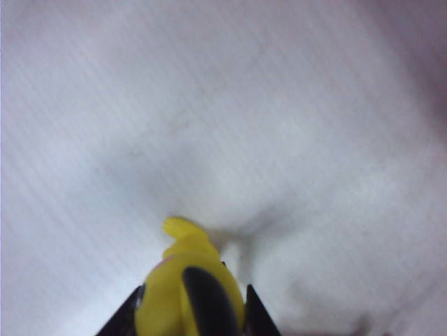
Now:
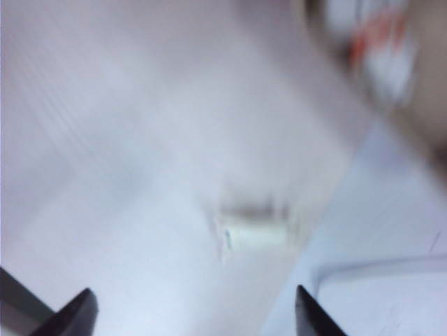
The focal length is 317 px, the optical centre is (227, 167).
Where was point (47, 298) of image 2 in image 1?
out of view
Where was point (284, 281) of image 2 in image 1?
out of view
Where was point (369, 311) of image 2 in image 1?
out of view
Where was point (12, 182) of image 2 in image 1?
out of view
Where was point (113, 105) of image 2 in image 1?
[110, 157]
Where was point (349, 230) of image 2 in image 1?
out of view
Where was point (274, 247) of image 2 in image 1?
out of view
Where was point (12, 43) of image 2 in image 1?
out of view
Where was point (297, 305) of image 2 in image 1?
on the gripper
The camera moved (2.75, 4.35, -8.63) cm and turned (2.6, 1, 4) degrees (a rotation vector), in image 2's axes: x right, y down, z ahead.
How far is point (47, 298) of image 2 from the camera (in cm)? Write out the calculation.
Same point in image 1: out of view, so can't triangulate
Depth by eye ≈ 21.4 cm
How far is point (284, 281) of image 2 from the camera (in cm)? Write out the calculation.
Same point in image 1: out of view, so can't triangulate
Depth by eye ≈ 22.2 cm
